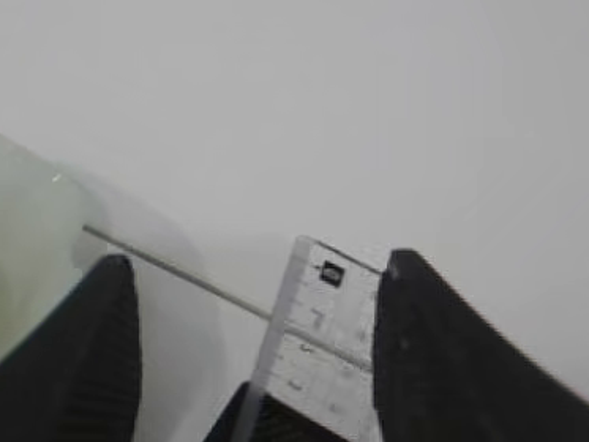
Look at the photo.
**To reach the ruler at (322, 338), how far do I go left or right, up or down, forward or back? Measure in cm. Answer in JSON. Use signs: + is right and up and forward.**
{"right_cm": 1.6, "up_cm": -4.4, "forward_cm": 3.6}

